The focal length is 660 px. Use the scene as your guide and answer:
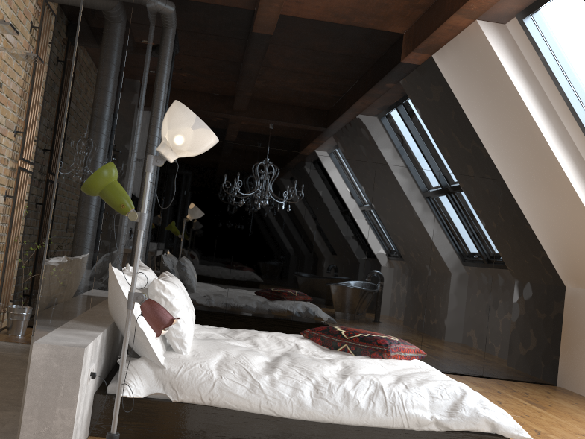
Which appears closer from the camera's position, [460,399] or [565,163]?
[460,399]

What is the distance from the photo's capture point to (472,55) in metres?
6.12

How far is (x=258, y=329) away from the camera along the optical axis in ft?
21.2

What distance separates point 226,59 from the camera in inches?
257

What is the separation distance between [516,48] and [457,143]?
50.6 inches

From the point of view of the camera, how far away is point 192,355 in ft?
11.0

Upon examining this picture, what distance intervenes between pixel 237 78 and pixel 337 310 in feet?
8.22

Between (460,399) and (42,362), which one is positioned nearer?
(42,362)

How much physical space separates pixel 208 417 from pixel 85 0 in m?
2.00

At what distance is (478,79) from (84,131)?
4.25m

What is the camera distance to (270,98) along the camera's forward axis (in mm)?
6567

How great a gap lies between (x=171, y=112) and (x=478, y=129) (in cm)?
468

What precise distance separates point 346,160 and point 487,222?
5.16ft

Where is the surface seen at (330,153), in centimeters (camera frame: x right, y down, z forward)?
(38, -66, 663)

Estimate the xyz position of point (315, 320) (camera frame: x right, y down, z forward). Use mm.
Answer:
(225, 997, 6550)

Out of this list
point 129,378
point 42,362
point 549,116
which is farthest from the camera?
point 549,116

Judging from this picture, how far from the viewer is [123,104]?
429 centimetres

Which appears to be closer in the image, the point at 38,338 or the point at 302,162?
the point at 38,338

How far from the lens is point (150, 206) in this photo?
6.15 m

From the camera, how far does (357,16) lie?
21.2ft

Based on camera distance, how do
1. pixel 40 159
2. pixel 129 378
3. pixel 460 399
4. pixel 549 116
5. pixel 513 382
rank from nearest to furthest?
pixel 129 378 → pixel 460 399 → pixel 549 116 → pixel 40 159 → pixel 513 382

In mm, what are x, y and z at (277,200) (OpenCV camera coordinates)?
(-149, -185, 6539)

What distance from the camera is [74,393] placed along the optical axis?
2.65 meters
